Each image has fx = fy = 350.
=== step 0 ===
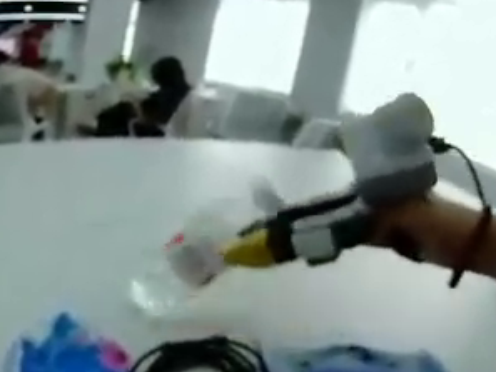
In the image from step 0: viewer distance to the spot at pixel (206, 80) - 4.57 metres
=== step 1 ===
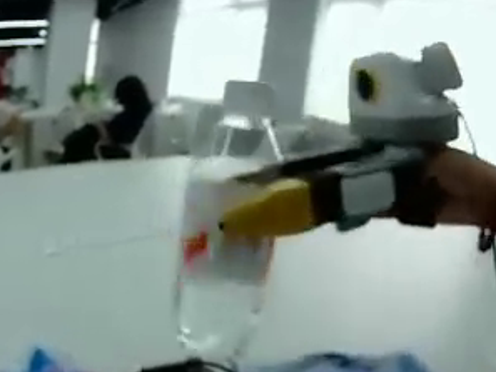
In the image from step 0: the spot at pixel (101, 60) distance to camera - 4.91 metres
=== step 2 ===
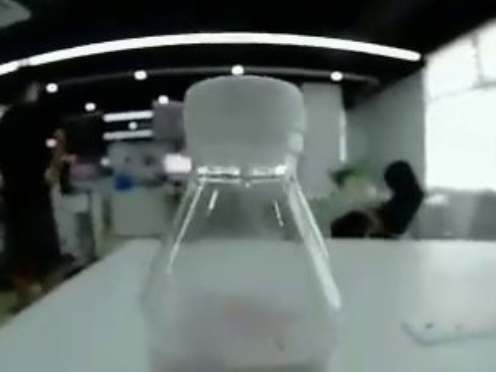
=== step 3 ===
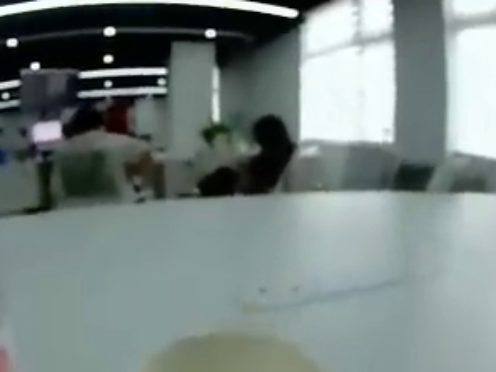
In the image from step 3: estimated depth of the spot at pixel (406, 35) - 2.83 metres
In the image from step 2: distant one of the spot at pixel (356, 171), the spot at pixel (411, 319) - the spot at pixel (356, 171)
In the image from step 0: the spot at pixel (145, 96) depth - 2.72 metres
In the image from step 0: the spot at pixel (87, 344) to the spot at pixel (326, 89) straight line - 3.10 metres
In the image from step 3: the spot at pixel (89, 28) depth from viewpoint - 4.23 metres
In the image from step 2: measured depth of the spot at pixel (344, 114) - 5.61 metres
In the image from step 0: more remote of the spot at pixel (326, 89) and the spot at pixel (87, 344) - the spot at pixel (326, 89)
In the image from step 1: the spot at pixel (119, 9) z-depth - 5.35 metres
